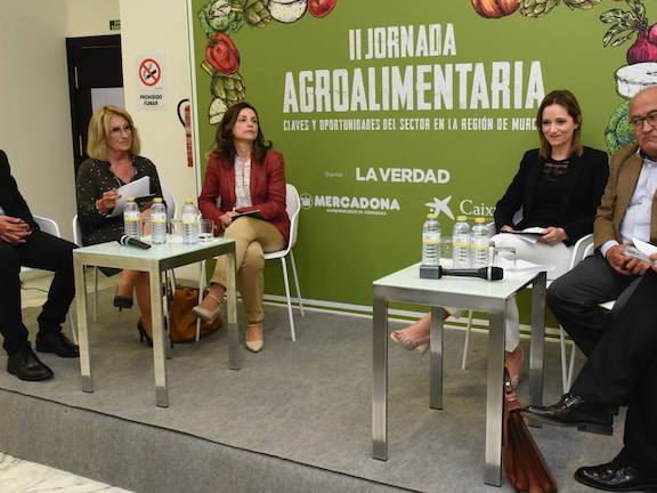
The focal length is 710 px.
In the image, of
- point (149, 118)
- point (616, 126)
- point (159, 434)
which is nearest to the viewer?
point (159, 434)

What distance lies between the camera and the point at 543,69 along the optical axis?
3410 mm

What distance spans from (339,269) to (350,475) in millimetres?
2003

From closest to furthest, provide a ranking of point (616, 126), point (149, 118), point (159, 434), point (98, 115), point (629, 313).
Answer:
point (629, 313) < point (159, 434) < point (616, 126) < point (98, 115) < point (149, 118)

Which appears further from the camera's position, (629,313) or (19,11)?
(19,11)

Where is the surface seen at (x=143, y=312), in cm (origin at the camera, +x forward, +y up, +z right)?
(376, -34, -95)

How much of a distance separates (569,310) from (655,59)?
1.35 m

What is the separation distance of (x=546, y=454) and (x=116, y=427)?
1.63 meters

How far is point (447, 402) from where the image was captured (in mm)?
2899

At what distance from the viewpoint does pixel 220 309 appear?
3924 mm

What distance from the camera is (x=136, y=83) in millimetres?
5173

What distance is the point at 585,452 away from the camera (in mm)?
2386

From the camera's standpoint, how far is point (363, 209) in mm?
4065

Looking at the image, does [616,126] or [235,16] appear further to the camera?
[235,16]

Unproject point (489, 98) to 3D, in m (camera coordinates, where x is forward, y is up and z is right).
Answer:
(3.57, 0.76, 0.83)

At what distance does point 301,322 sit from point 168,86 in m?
2.03

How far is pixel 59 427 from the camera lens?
9.85 ft

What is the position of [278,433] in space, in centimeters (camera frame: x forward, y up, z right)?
(266, -69, -18)

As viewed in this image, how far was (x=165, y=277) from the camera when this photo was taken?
13.6ft

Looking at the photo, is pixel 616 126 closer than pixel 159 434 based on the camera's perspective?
No

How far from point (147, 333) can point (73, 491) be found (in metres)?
1.13

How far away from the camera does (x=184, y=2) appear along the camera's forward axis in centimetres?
486

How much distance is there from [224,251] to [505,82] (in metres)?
1.63
